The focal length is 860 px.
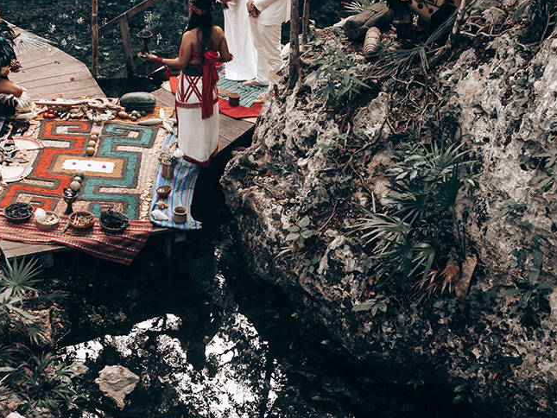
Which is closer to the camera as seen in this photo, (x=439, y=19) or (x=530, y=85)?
(x=530, y=85)

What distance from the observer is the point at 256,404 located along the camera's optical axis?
25.3 feet

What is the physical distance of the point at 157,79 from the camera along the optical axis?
1172 centimetres

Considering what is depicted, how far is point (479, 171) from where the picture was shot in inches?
278

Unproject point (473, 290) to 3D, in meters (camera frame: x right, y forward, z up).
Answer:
(1.61, 7.22, -0.67)

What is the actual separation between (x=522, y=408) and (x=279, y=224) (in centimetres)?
278

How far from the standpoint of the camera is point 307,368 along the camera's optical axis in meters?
8.06

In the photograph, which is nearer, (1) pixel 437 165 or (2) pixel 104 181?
(1) pixel 437 165

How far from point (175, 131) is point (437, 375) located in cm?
407

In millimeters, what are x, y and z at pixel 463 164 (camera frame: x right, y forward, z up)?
(1534, 7183, 378)

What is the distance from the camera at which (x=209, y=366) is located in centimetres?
804

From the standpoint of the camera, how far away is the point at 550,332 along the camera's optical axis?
22.3 feet

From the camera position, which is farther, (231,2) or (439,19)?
(231,2)

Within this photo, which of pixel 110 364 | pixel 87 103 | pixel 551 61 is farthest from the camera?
pixel 87 103

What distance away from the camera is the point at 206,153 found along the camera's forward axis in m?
9.18

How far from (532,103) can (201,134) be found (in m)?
3.61

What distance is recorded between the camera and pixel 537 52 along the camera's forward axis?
6.87 m

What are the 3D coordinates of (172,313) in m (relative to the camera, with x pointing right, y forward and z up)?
(-1.05, 8.50, -1.02)

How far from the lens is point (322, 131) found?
8.29m

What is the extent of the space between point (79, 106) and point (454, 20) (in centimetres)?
449

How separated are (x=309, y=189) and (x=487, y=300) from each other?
78.3 inches

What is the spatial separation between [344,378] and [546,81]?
319cm

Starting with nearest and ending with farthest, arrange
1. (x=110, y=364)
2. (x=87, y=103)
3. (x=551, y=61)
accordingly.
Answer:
1. (x=551, y=61)
2. (x=110, y=364)
3. (x=87, y=103)
